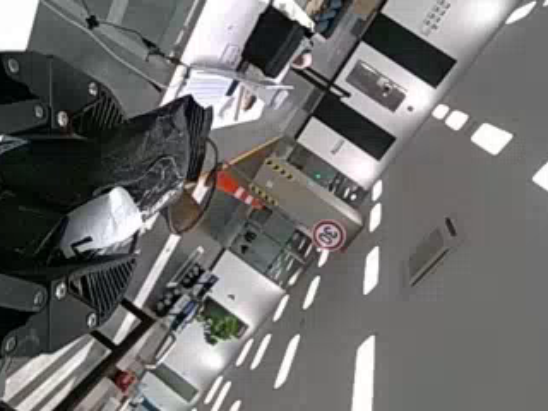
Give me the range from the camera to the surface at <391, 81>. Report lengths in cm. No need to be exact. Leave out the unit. 848
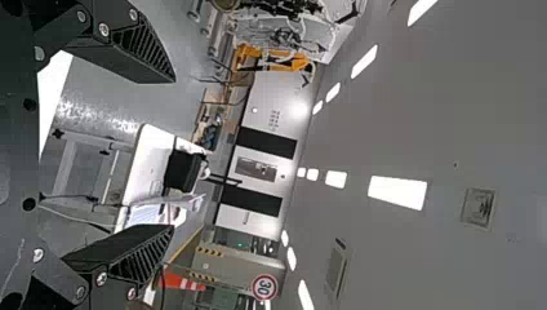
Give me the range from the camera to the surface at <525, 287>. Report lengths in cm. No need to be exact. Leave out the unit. 148
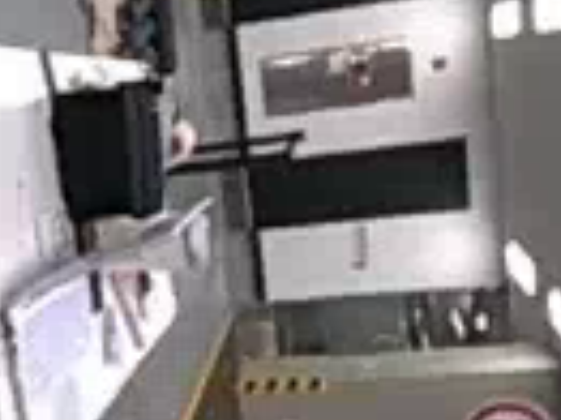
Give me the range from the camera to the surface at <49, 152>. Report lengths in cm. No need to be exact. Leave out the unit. 140
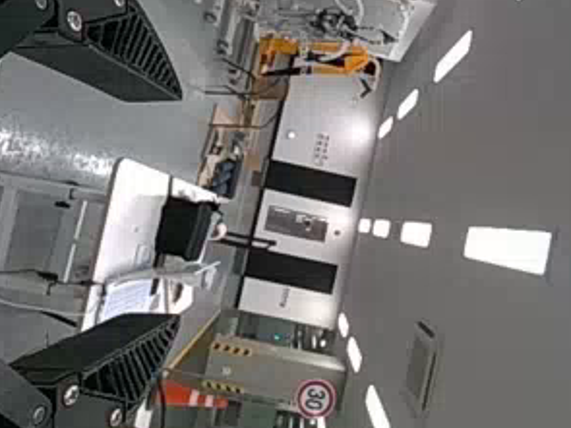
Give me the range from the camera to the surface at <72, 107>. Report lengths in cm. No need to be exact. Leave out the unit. 215
